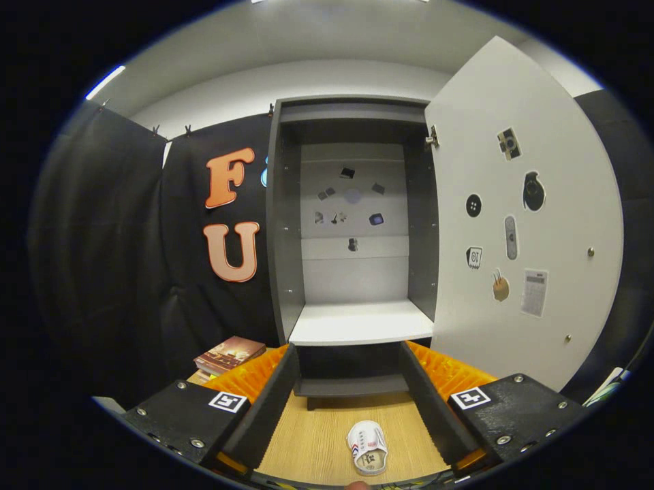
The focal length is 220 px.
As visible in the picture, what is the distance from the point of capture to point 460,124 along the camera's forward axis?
0.895 ft

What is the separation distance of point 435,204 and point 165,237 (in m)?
1.16

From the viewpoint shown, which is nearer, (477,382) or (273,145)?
(477,382)

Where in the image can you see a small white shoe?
(368, 446)

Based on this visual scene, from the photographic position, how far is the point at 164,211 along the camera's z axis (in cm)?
92.6

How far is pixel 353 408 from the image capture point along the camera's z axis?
478 mm

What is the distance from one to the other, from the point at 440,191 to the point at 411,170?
0.865 ft

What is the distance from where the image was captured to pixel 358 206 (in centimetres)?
70.8

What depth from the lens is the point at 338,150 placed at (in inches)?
28.04

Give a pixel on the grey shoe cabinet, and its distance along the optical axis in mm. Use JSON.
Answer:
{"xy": [350, 224], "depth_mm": 709}

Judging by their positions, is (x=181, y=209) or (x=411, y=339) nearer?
(x=411, y=339)

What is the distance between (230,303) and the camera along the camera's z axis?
969 mm

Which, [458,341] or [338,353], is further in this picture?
[338,353]

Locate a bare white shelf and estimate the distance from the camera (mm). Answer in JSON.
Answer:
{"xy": [361, 322], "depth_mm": 526}

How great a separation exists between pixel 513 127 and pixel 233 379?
0.37 meters

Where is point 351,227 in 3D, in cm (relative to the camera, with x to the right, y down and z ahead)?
(7.7, -6.4, 70.9)

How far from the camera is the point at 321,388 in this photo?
46.9cm

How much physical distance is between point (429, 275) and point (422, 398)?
18.76 inches

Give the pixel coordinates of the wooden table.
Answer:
[310, 435]

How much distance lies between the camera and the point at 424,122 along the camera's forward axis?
41.5 cm

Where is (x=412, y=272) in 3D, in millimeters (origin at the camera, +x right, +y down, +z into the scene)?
(265, 98, 654)
